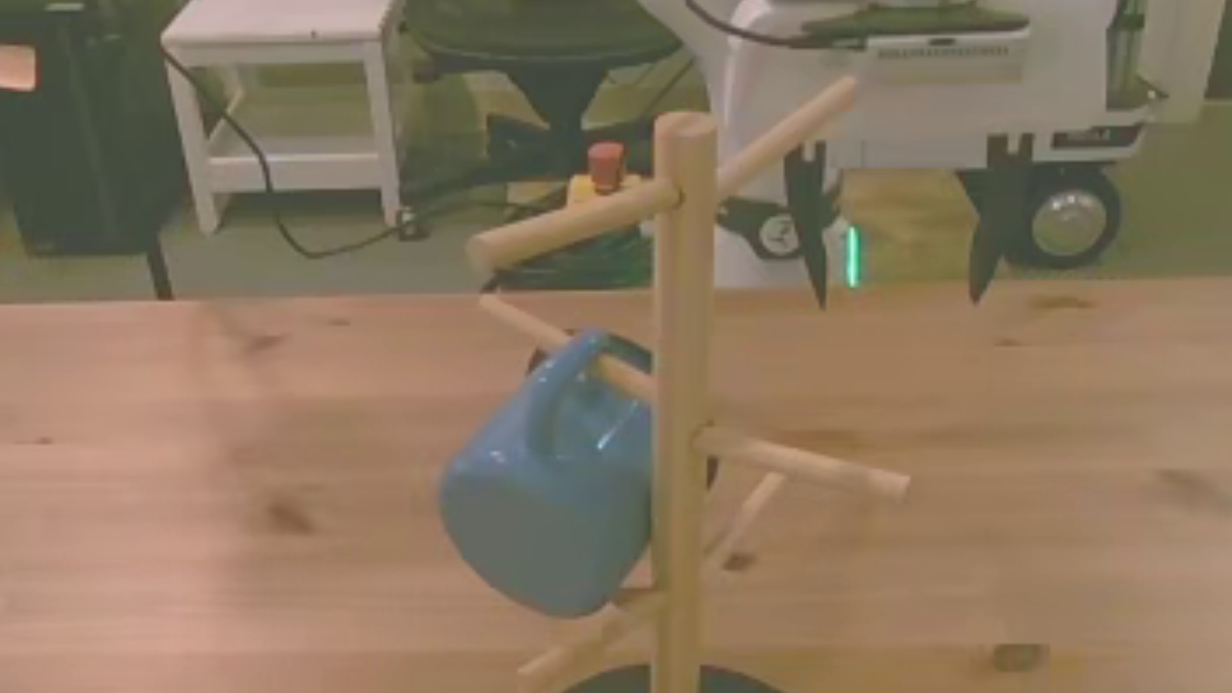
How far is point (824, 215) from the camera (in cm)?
75.2
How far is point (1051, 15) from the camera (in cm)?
69.1
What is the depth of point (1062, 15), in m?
0.69
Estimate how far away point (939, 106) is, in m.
0.71
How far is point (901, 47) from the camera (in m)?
0.70
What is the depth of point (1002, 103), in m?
0.71
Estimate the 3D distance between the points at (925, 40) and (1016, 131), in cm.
7.3
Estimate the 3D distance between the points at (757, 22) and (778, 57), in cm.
2.5
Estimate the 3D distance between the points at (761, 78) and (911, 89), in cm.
7.8
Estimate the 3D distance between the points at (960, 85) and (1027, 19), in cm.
4.5
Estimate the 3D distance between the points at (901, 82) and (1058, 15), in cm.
8.2
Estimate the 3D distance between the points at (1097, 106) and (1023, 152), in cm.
4.2
